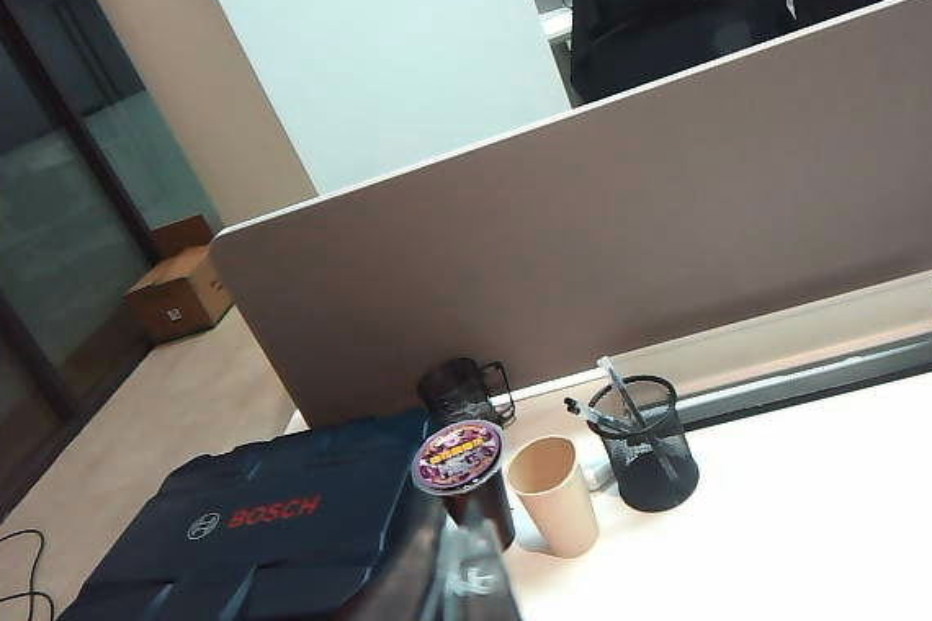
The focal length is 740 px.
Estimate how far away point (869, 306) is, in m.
0.83
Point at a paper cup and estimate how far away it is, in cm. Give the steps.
Position in the image: (555, 495)
Opposite edges: (537, 439), (565, 557)
Size in pixels = sqrt((565 - 537)**2 + (557 - 439)**2) = 121 px
Actual size ~ 11.1 cm
Distance from the camera = focal length * actual size / size in pixels = 740 * 11.1 / 121 = 67.9 cm
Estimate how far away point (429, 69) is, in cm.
226.1
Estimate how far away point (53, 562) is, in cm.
231.7
